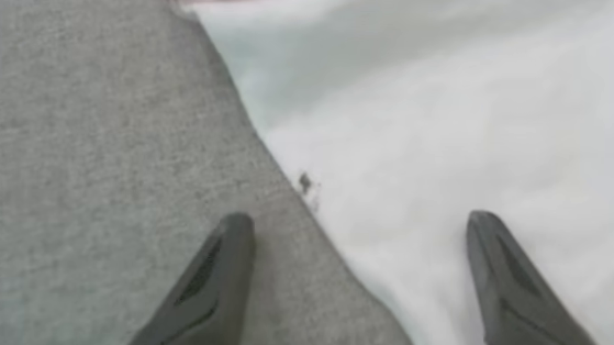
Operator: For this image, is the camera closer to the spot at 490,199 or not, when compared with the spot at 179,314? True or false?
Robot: false
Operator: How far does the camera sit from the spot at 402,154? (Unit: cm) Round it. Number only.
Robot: 11
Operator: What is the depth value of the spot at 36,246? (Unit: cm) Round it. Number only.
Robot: 10
